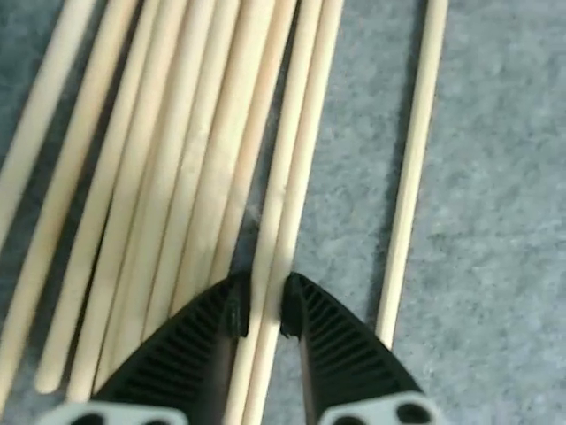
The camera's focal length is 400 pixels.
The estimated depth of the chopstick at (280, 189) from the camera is 13 centimetres.
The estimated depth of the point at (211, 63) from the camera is 13 centimetres.
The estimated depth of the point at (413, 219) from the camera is 14 centimetres.
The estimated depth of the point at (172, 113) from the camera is 13 centimetres.
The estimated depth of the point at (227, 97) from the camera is 13 centimetres.
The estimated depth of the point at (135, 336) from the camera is 13 centimetres.
